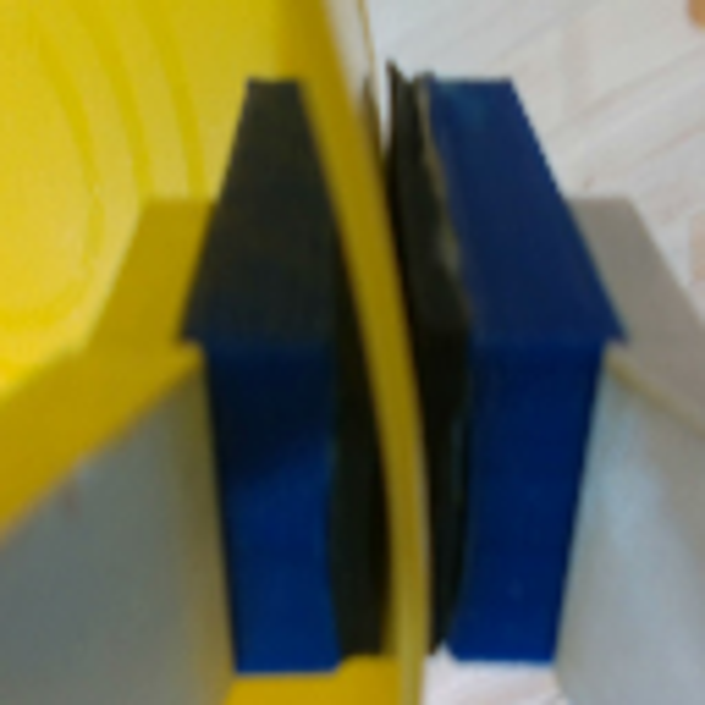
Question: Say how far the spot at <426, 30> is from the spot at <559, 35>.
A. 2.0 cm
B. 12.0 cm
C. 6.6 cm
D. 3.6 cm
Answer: C. 6.6 cm

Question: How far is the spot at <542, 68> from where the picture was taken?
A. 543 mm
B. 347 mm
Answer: B. 347 mm

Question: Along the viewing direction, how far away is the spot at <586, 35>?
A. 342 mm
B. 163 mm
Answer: A. 342 mm

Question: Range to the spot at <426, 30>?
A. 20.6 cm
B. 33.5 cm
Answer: B. 33.5 cm

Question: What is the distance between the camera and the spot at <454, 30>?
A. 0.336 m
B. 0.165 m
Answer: A. 0.336 m

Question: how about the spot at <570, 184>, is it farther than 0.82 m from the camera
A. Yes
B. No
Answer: B. No

